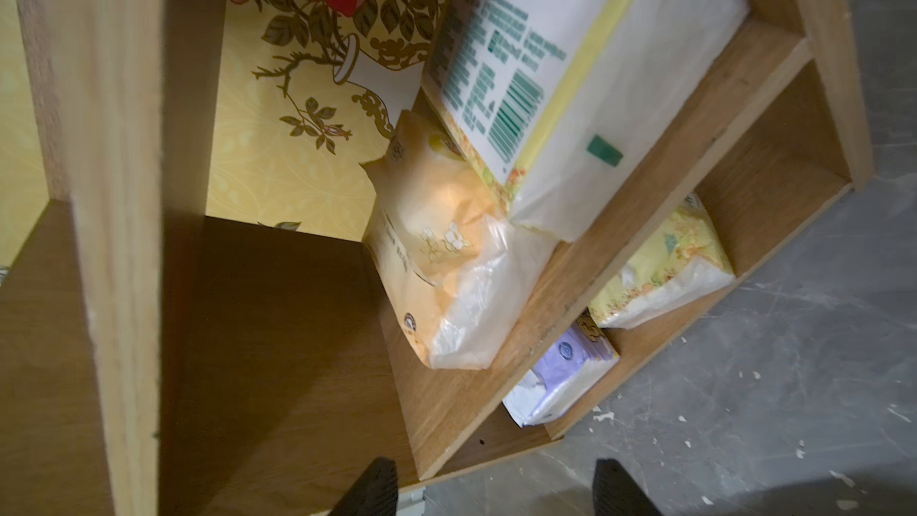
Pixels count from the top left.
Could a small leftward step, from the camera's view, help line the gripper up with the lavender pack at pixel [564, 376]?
no
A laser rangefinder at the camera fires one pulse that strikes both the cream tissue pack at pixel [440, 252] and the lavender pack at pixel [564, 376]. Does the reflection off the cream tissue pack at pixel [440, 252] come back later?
no
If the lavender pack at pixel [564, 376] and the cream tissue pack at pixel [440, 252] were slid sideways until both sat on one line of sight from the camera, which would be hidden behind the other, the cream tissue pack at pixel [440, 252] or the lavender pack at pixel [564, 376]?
the lavender pack
